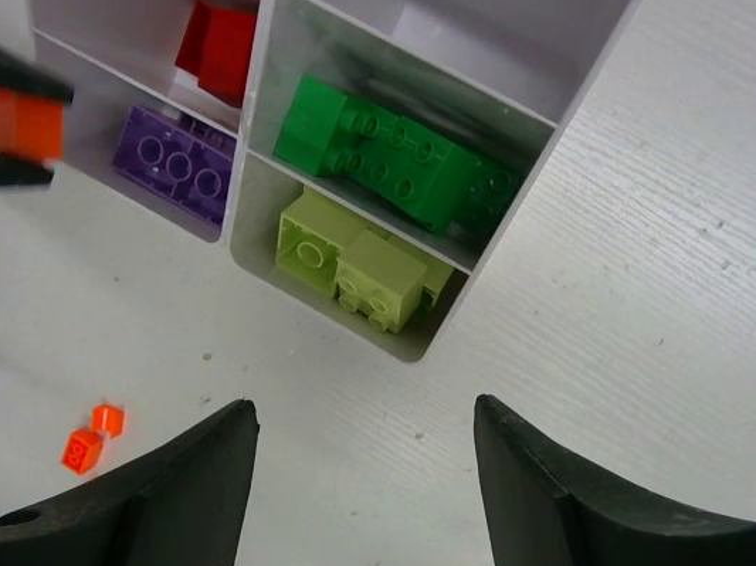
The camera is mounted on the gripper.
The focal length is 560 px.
**Which way should the camera pan to push the orange brick at (27, 124) further from the centre of the view, left or right?**
right

**To push the orange brick at (27, 124) off the nearer of the photo's left and right edges, which side of it do I poke, left or right?**
right

**Which way should I slide the picture under the crop box to centre the purple brick at (180, 159), left or right?**
right

**Starting a slow upward pan at the bottom of the picture, which would a viewer see before the other: the orange brick at (27, 124) or the green brick at (379, 277)?**
the green brick

**If a cursor that belongs on the purple brick at (180, 159) sat on the green brick at (379, 277) instead, which way would it be off, left or right?**
right

